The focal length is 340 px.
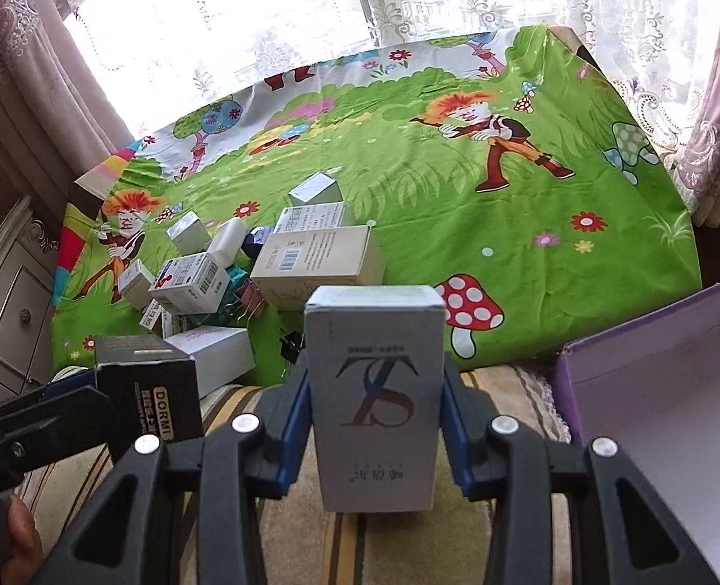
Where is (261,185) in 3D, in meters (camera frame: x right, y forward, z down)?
(-0.142, 0.460, -0.150)

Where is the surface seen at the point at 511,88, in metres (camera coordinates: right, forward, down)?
(0.237, 0.434, -0.319)

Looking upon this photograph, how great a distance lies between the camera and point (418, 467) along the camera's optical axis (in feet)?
0.351

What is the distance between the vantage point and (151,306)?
0.350 meters

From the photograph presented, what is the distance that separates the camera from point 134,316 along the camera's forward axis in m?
0.374

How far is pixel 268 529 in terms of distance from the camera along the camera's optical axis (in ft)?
0.400

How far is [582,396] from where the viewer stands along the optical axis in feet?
0.755

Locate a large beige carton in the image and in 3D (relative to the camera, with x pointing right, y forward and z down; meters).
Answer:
(316, 263), at (-0.033, 0.262, -0.022)

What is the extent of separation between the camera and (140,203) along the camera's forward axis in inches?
21.52

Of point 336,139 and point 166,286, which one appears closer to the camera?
point 166,286

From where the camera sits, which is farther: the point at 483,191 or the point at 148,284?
the point at 148,284

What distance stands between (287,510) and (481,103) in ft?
1.765

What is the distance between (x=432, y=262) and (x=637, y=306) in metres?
0.184

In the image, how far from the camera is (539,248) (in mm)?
270

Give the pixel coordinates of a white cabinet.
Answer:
(8,313)

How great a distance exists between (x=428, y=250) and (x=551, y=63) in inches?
13.76

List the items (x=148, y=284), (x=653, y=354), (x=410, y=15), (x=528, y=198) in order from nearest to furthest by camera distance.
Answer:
1. (x=653, y=354)
2. (x=528, y=198)
3. (x=148, y=284)
4. (x=410, y=15)

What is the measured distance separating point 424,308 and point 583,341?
0.585 ft

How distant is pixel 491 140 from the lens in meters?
0.373
